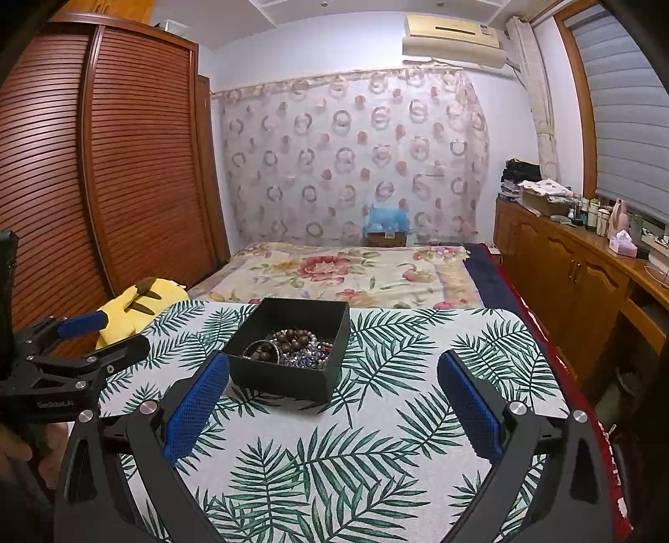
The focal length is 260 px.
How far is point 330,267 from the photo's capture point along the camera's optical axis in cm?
130.6

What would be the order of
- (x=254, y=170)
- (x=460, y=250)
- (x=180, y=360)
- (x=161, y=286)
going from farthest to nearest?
(x=254, y=170) > (x=460, y=250) > (x=161, y=286) > (x=180, y=360)

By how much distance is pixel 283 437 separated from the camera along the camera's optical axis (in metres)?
0.225

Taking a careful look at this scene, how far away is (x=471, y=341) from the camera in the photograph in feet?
1.051

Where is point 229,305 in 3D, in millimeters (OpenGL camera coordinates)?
(-198, -46, -463)

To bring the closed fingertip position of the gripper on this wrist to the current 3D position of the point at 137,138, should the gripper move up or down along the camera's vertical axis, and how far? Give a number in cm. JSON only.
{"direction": "up", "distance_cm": 64.8}

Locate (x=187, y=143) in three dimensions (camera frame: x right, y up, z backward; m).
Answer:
(-0.775, 0.737, -1.065)

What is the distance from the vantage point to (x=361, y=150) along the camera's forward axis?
1.894m

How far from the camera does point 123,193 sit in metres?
0.726

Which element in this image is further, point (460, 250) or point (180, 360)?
point (460, 250)

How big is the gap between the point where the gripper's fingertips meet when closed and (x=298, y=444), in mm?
156

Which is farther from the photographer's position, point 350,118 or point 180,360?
point 350,118

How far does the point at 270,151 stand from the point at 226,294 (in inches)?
59.39

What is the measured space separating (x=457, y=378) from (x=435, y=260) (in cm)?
128.0

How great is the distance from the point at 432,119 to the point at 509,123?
28.74 inches

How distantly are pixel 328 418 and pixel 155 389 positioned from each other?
0.813ft

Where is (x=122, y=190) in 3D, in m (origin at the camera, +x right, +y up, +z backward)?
(-0.833, 0.362, -0.717)

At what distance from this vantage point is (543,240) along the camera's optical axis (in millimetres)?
1184

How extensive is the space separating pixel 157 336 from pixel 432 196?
208.1cm

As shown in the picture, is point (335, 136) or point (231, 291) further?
point (335, 136)

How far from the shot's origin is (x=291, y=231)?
7.484 feet

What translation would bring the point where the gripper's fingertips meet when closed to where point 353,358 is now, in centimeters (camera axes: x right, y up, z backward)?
(2.6, -6.2, -19.3)

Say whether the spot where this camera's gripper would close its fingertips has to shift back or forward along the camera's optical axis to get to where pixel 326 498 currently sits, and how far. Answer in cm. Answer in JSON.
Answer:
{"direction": "forward", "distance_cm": 3.4}

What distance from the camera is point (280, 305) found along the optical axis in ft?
1.202

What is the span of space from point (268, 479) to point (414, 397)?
6.93 inches

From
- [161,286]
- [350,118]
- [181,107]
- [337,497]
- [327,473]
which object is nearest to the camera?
[337,497]

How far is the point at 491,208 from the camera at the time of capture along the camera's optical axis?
6.123ft
